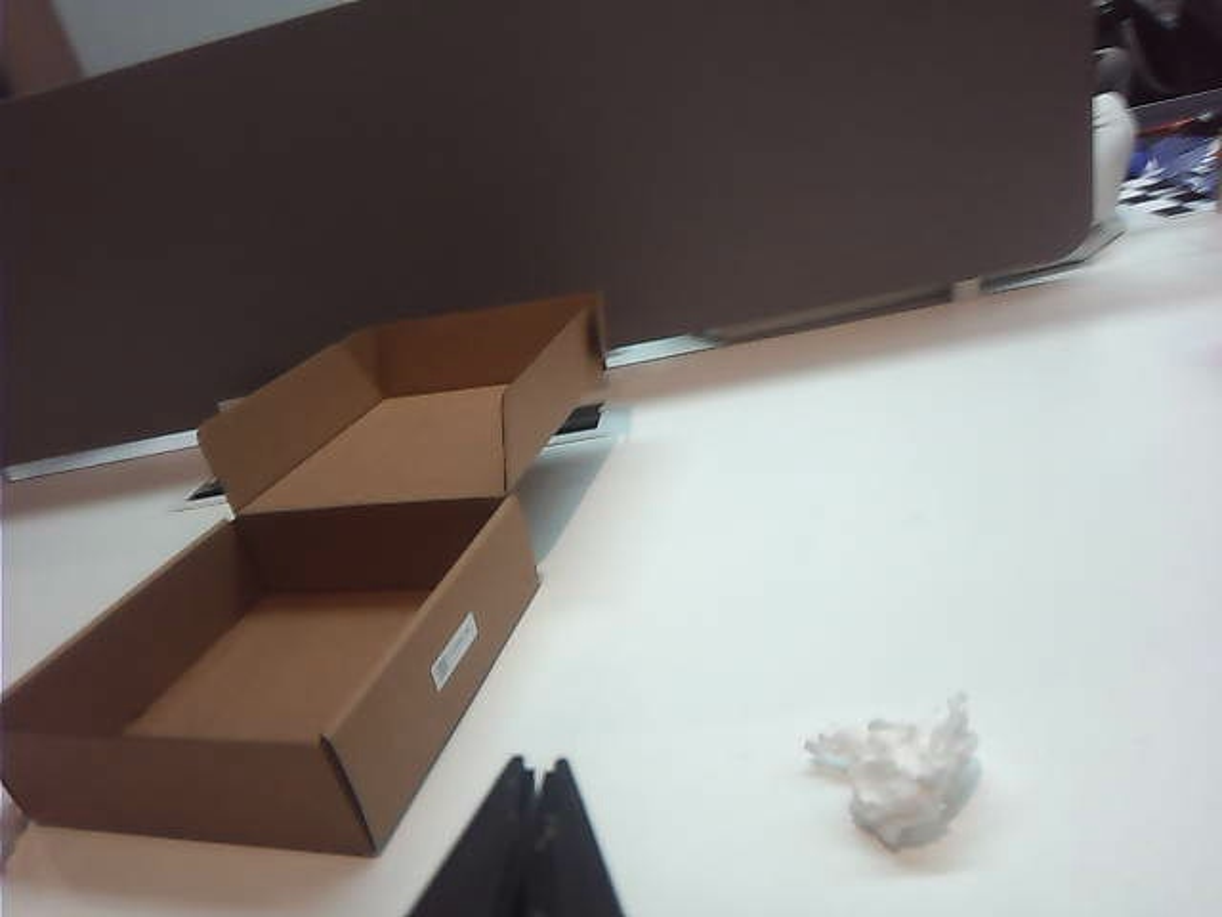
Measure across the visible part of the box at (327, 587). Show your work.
Physical size ≈ 40.9 cm
Endpoints: (149, 834), (533, 303)
Size in the image = √((533 - 149)² + (834 - 303)²) = 655 px
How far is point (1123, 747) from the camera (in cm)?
31.8
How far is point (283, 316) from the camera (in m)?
0.795
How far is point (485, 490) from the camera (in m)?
0.493
